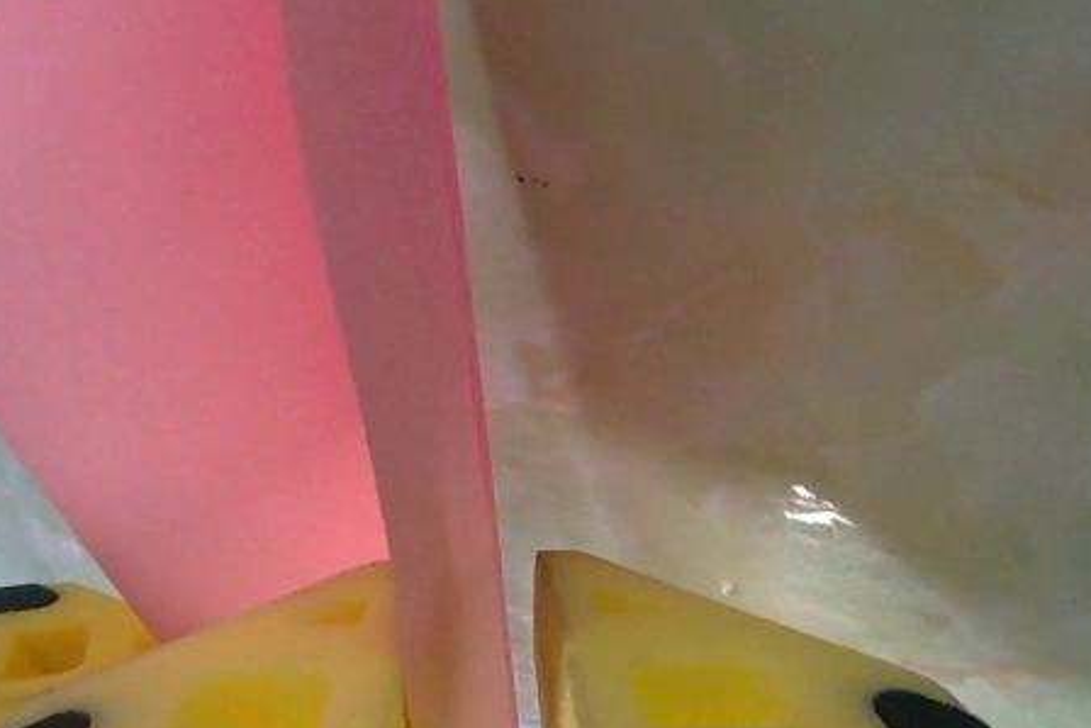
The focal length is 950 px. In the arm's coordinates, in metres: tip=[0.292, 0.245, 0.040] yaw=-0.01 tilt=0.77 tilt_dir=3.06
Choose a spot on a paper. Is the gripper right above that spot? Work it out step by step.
Paper: pixel (161, 203)
Spot straight below the gripper: (477, 599)
Gap right in the image: about -0.056 m
Gap up in the image: about 0.026 m
Image right, in the arm's axes = (cos(yaw), sin(yaw)) = (cos(-0.01), sin(-0.01)) = (1.000, -0.010)
Image up, in the arm's axes = (-sin(yaw), cos(yaw)) = (0.010, 1.000)
Move = gap right * image right + gap up * image up = -0.056 * (1.000, -0.010) + 0.026 * (0.010, 1.000) = (-0.056, 0.027) m
New position = tip + move = (0.292, 0.245) + (-0.056, 0.027) = (0.236, 0.272) m
Distance to move = sqrt((-0.056)^2 + 0.027^2) = 0.062 m
Lined up (within 0.02 m)? 0.062 >= 0.02, so no
